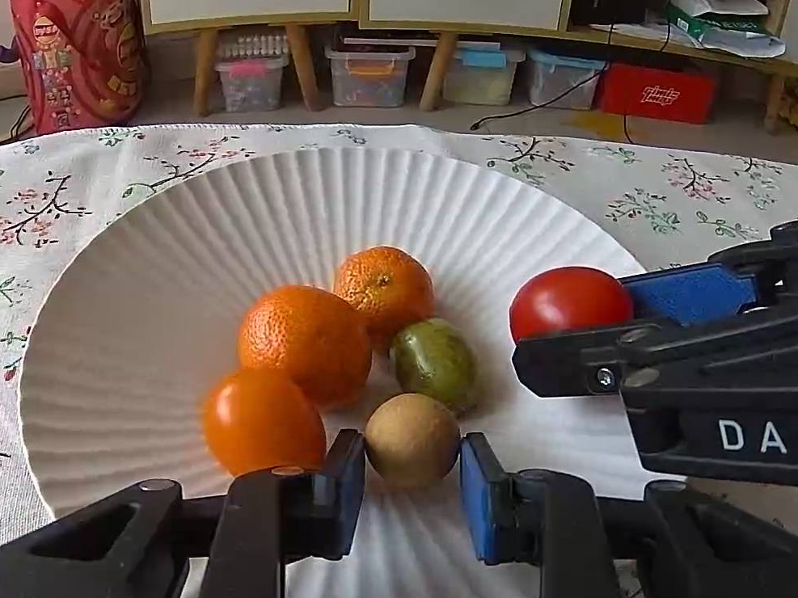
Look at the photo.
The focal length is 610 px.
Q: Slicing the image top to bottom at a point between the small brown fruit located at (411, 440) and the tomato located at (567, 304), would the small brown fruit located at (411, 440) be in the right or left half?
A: left
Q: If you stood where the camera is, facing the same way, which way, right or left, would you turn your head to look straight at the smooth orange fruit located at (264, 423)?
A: left
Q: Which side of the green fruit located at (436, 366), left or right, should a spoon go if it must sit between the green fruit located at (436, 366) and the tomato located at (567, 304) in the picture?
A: right
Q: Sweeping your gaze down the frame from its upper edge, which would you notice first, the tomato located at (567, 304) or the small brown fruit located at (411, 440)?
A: the tomato
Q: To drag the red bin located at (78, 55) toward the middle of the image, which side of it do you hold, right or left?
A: right
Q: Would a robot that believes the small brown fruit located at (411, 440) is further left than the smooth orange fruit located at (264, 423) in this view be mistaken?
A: yes
